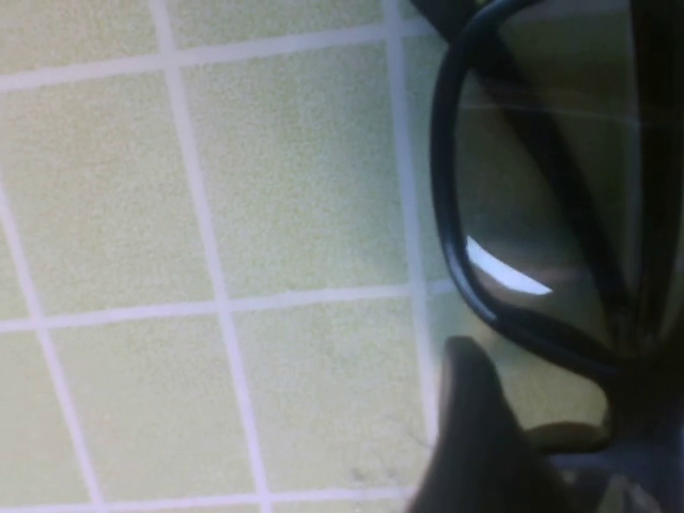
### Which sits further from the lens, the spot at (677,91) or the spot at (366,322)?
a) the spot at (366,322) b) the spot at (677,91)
a) the spot at (366,322)

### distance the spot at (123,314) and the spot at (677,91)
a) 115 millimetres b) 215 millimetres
a) 115 millimetres

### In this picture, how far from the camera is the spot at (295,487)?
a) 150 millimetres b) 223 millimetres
a) 150 millimetres

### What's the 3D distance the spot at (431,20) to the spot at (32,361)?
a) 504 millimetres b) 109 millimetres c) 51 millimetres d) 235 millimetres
b) 109 millimetres

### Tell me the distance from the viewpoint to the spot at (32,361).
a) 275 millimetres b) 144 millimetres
b) 144 millimetres

